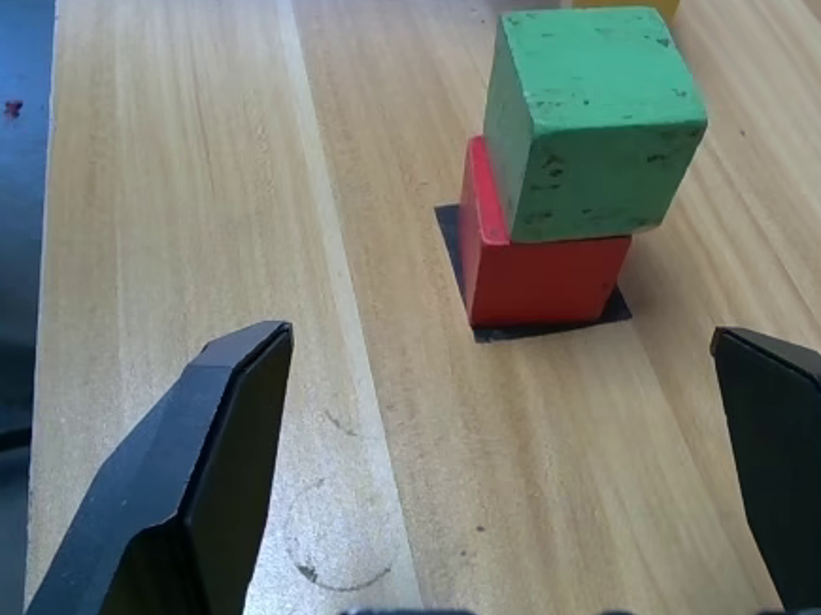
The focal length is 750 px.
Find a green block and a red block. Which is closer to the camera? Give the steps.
Green block: pixel (595, 116), depth ≈ 15.4 cm
Red block: pixel (516, 282), depth ≈ 19.6 cm
Compare the depths: 15.4 < 19.6
Closer to the camera: green block
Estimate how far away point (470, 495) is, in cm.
18.6
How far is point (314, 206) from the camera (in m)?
0.24
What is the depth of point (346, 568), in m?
0.17
